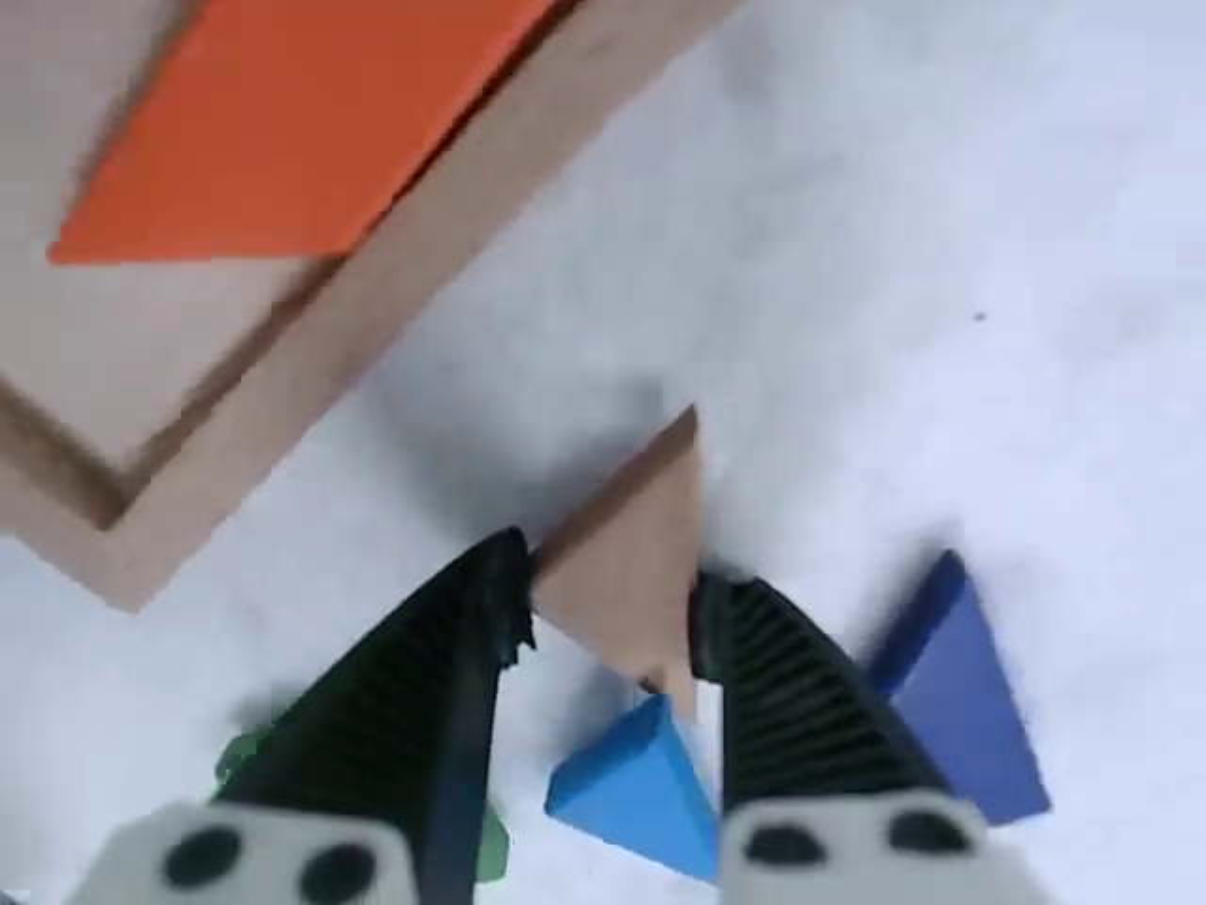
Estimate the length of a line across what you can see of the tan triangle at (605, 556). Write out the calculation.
Real size ≈ 2.2 cm
Edge pixels: (535, 553), (697, 562)
Apparent size = √((697 − 535)² + (562 − 553)²) = 162 px
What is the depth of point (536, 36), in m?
0.086
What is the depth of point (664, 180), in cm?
9.7
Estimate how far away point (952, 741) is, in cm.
12.3
